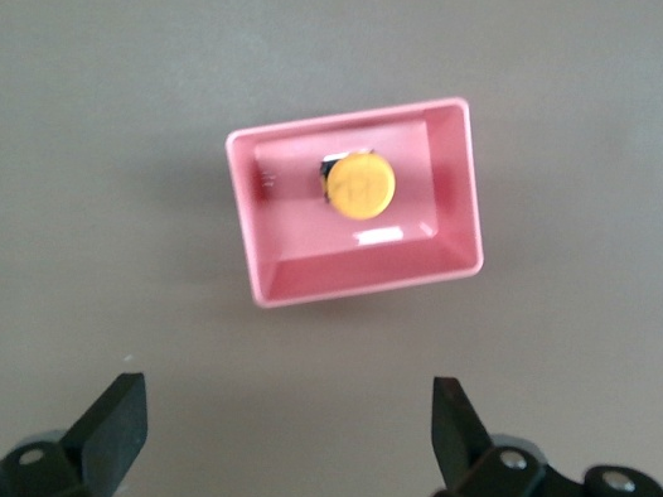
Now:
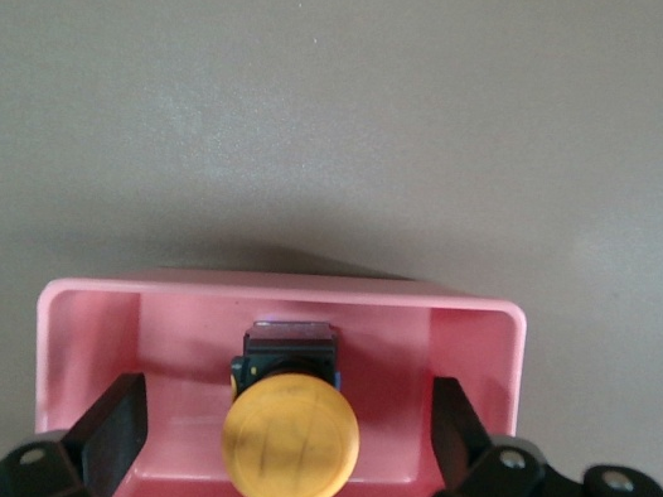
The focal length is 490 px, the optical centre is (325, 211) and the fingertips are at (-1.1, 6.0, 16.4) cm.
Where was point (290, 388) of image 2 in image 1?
[355, 158]
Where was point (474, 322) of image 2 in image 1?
[445, 125]
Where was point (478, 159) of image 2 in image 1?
[439, 31]
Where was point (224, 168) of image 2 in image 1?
[286, 71]
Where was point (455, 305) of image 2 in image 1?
[428, 106]
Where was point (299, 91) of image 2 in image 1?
[321, 12]
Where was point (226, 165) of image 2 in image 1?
[287, 69]
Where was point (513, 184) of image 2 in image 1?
[464, 42]
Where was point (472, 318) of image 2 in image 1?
[443, 124]
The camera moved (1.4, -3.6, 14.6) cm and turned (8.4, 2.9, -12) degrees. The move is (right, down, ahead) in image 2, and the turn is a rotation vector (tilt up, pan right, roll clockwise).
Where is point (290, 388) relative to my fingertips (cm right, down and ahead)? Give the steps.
Same point in image 1: (355, 158)
Lens distortion: small
Corrected for the turn = (355, 158) rotated by (-8.4, -2.9, 12) degrees = (333, 234)
Disparity in y = 234 - 388 = -154 px
Pixels from centre = 234 - 211 = 23 px
Depth = (focal length · move down - pixels from centre · move ahead) / disparity = (490 · (-3.6) - 23 · 14.6) / (-154) = (-1764 - 335.8) / (-154) = -2099.8 / (-154) = 13.6 cm
Right of the camera = (x - centre x) · depth / focal length = (290 - 325) · 13.6 / 490 = -1.0 cm
Down from the camera = (y - centre y) · depth / focal length = (388 - 211) · 13.6 / 490 = 4.9 cm
From the fingertips = (right, down, depth) - fingertips = (-1.0, 4.9, 13.6) - (-1.1, 6.0, 16.4) = (0.1, -1.1, -2.8) cm
Would closing now pinch that exact spot? maybe
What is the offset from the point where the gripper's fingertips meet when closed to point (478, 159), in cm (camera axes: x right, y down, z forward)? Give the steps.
Same point in image 1: (439, 31)
Lens distortion: small
Corrected for the turn = (439, 31) rotated by (-8.4, -2.9, 12) degrees = (435, 133)
Disparity in x = 435 - 478 = -43 px
Pixels from centre = 435 - 325 = 110 px
Depth = (focal length · move right - pixels from centre · move ahead) / disparity = (490 · 1.4 - 110 · 14.6) / (-43) = (686 - 1606) / (-43) = -920 / (-43) = 21.4 cm
Right of the camera = (x - centre x) · depth / focal length = (478 - 325) · 21.4 / 490 = 6.7 cm
Down from the camera = (y - centre y) · depth / focal length = (159 - 211) · 21.4 / 490 = -2.3 cm
From the fingertips = (right, down, depth) - fingertips = (6.7, -2.3, 21.4) - (-1.1, 6.0, 16.4) = (7.8, -8.3, 5.0) cm
Would closing now pinch that exact spot? no
